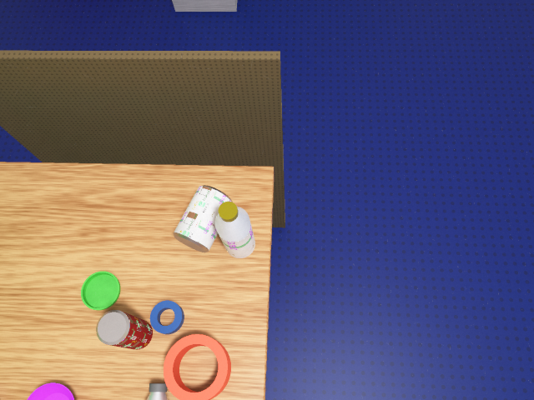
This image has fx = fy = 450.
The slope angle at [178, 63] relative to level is 89 deg.
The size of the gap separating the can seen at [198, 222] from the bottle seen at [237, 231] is 11mm.
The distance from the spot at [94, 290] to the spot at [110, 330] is 180mm.
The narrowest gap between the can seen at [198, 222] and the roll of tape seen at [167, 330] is 105mm.
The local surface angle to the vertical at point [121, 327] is 89 deg.
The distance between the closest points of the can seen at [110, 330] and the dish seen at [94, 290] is 47mm.
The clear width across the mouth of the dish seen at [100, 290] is 66mm.
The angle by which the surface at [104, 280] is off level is 0 deg.
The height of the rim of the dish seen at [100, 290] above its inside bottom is 10mm.
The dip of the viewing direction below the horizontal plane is 68 deg.
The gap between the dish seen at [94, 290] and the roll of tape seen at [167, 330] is 73mm.
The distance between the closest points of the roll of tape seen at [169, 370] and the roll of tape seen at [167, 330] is 25mm.
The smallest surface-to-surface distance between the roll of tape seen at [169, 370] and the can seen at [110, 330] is 49mm.
